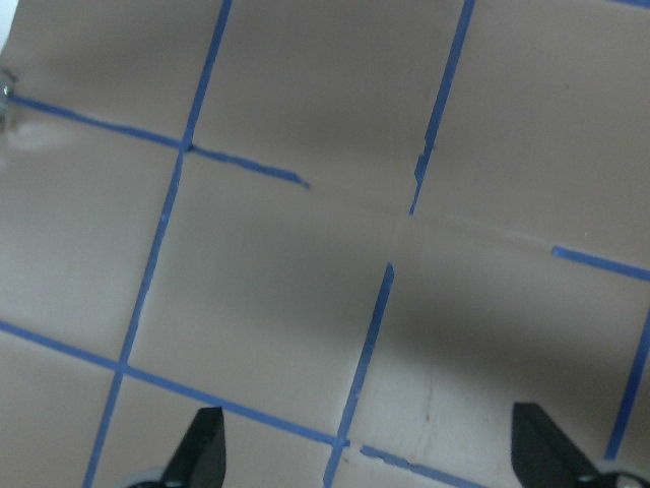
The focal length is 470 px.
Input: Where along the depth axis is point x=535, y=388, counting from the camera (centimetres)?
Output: 44.3 centimetres.
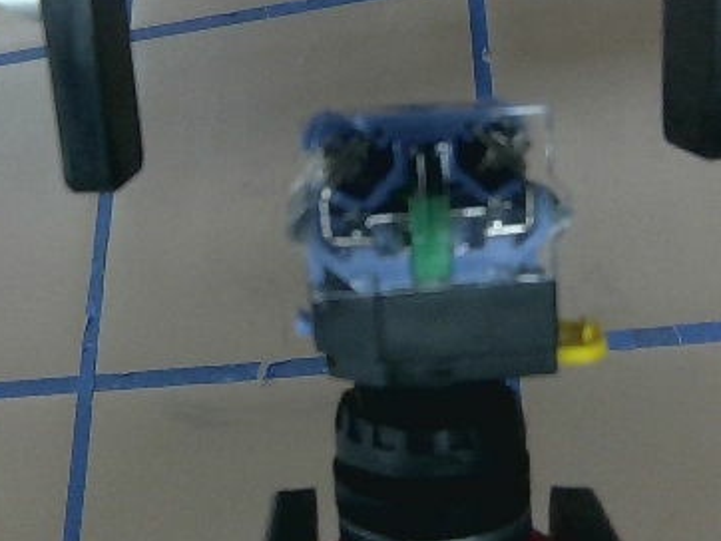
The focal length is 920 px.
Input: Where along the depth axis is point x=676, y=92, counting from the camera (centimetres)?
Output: 14.2 centimetres.
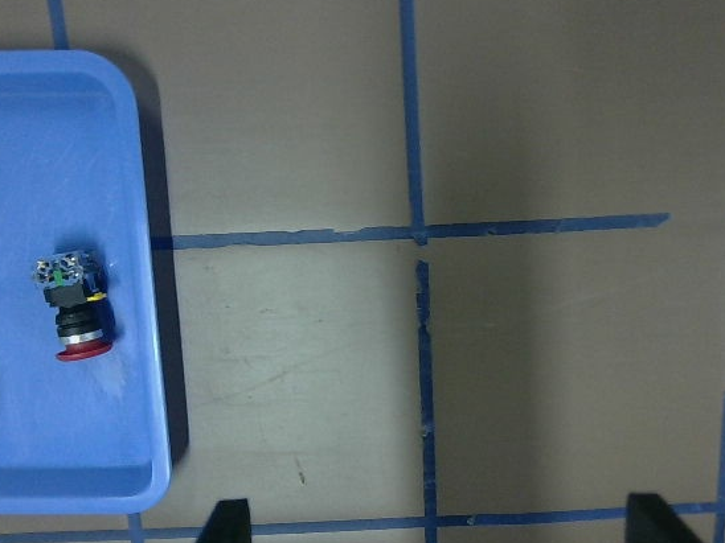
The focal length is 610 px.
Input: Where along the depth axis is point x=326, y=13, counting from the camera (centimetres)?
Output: 42.3 centimetres.
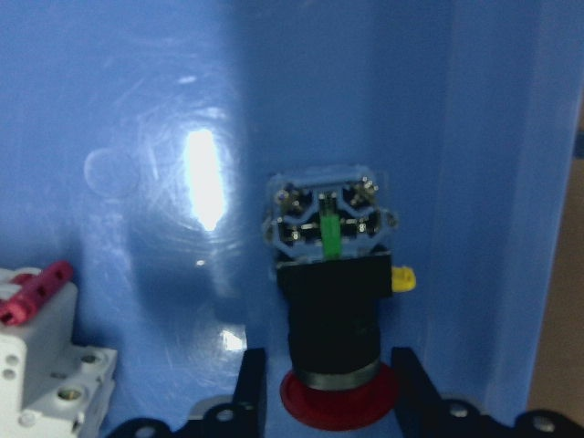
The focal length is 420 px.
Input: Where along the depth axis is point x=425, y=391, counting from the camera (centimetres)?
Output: 12.3 centimetres.
